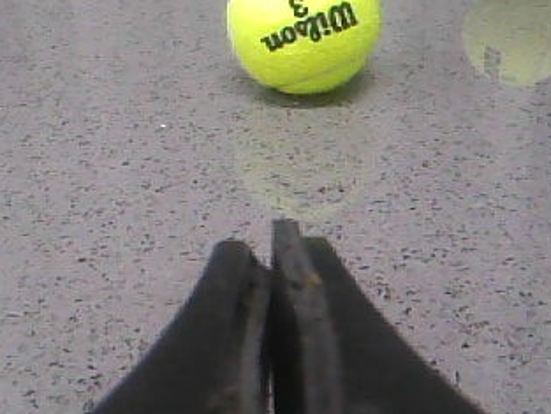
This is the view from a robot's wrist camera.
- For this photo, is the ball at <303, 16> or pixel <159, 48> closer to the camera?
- the ball at <303, 16>
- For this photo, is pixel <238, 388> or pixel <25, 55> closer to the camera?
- pixel <238, 388>
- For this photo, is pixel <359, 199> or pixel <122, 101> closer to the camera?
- pixel <359, 199>
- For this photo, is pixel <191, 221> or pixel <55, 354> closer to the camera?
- pixel <55, 354>
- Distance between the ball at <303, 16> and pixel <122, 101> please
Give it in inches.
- 3.7 inches
